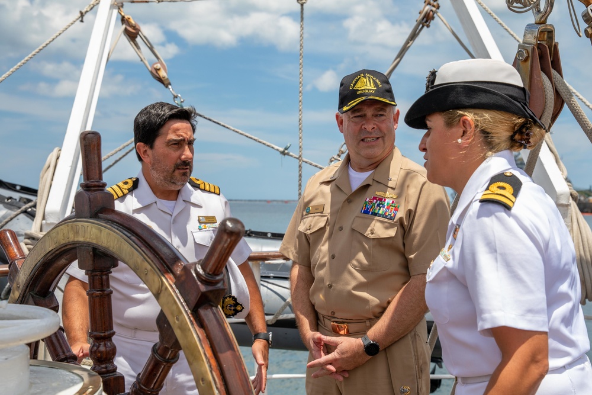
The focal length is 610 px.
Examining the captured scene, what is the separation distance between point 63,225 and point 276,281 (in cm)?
473

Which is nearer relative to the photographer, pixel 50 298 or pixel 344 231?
pixel 50 298

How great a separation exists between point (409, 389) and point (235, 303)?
0.68m

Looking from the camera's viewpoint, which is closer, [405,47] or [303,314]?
[303,314]

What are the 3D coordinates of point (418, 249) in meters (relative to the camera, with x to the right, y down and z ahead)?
(0.43, 0.18, 2.13)

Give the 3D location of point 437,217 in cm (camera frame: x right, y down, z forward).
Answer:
(50, 7, 216)

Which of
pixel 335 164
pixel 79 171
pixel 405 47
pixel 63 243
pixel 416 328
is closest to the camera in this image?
pixel 63 243

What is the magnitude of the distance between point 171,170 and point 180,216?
0.17 m

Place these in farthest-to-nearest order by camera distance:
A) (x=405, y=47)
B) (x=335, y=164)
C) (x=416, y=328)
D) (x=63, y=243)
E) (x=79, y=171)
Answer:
(x=405, y=47)
(x=79, y=171)
(x=335, y=164)
(x=416, y=328)
(x=63, y=243)

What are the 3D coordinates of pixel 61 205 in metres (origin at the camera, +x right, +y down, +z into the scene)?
(-1.16, 0.04, 3.00)

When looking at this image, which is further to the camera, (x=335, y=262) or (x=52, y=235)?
(x=335, y=262)

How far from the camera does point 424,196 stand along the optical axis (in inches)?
86.5

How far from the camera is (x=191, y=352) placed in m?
0.82

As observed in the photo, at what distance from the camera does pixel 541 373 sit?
1.11 meters

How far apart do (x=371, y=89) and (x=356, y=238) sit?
57 centimetres

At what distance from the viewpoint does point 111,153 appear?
4129 mm

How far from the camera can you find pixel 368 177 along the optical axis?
91.0 inches

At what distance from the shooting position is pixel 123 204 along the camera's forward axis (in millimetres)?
2162

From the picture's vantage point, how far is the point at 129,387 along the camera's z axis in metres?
2.01

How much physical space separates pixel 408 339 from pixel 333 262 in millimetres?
381

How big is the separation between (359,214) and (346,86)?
0.52m

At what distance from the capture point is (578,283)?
4.14ft

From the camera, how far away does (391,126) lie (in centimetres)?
237
